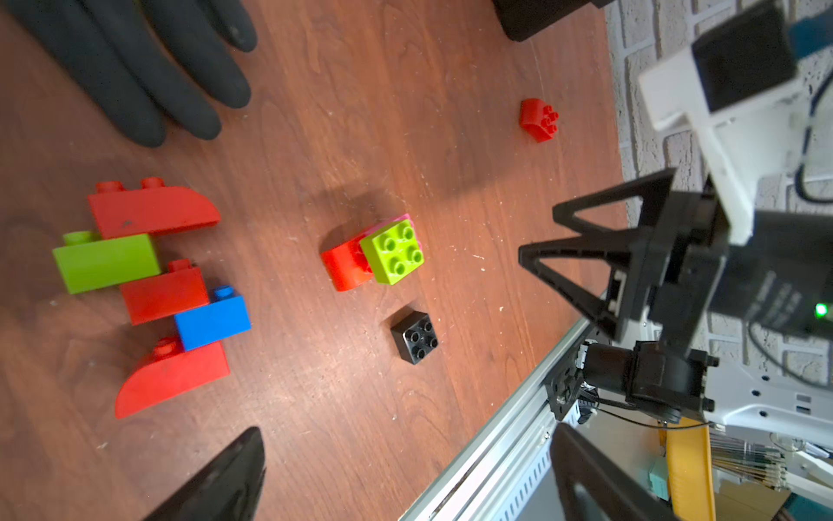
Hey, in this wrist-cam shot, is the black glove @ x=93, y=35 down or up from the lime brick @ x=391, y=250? up
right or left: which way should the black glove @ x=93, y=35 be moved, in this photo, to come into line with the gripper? right
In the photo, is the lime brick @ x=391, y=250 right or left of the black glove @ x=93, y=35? right
